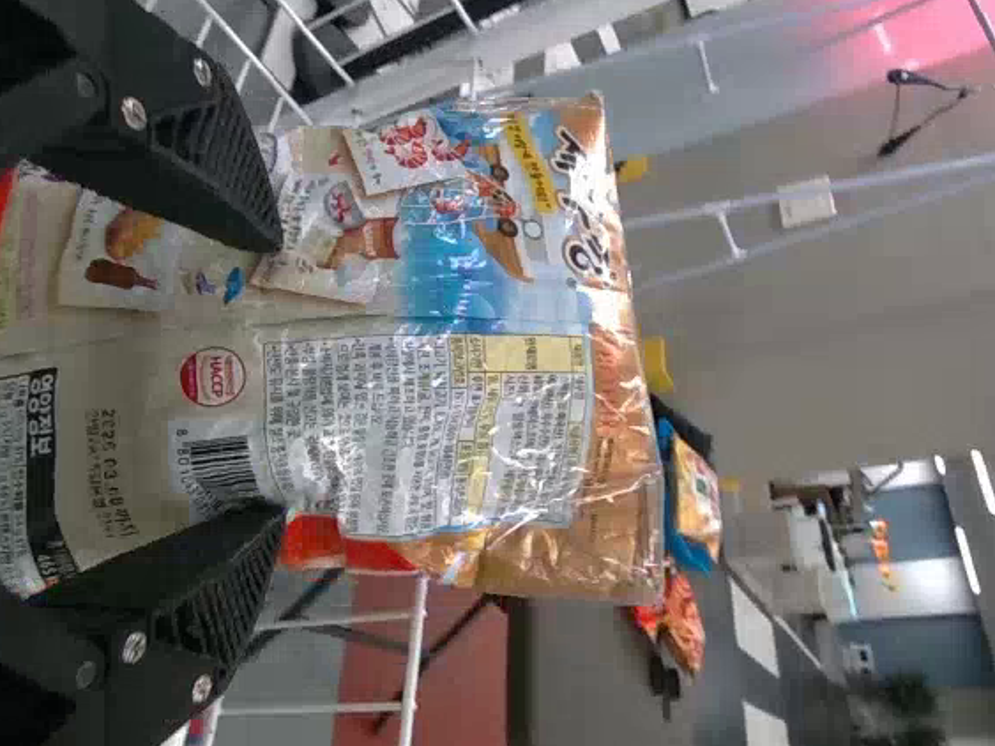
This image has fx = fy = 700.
Input: the barcode at <220, 467> how wide
Measure in meters. Digits only.
Output: 0.013
Input: Give me the range from the camera to the barcode at <220, 467>. Measure in meters. Digits only.
Output: 0.150
